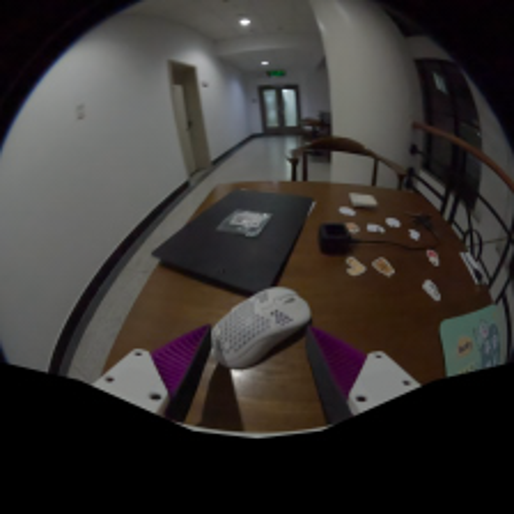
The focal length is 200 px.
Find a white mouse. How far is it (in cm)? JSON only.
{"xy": [253, 326], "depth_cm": 19.3}
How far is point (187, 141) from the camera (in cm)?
283.4
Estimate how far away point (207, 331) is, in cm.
14.7
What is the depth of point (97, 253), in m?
1.218
